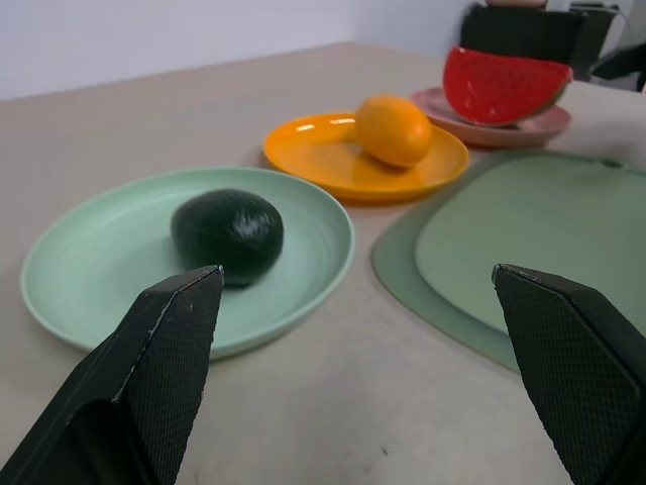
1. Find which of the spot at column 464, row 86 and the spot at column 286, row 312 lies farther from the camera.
the spot at column 464, row 86
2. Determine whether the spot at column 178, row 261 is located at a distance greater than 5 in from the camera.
yep
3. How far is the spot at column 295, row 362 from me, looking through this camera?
7.7 in
